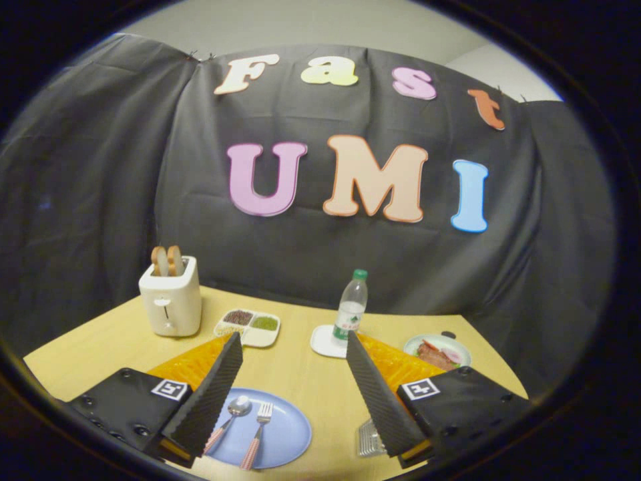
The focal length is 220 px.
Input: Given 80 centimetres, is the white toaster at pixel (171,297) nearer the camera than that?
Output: yep
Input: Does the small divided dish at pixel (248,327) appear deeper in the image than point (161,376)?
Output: yep
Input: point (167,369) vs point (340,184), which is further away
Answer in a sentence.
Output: Point (340,184), it's more distant.
